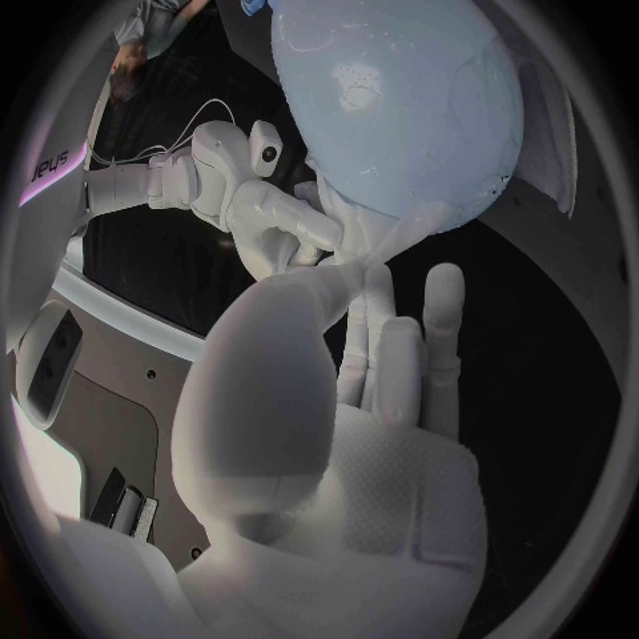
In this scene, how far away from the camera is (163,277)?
1027mm

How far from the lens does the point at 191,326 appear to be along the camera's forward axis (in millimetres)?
1297

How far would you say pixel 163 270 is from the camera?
1.002 m
